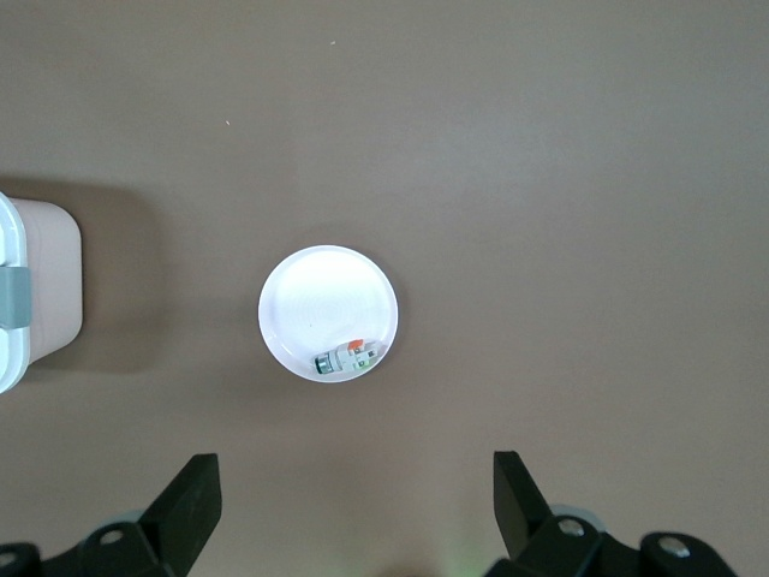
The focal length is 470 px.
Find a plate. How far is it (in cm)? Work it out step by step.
Position in the image: (327, 297)
Opposite edges: (258, 313), (397, 313)
Apparent size = 397 - 258 = 139 px
True size ≈ 18.2 cm
Distance = focal length * true size / apparent size = 470 * 18.2 / 139 = 61.5 cm
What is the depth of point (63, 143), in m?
0.604
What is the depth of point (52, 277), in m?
0.544
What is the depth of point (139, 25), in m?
0.581
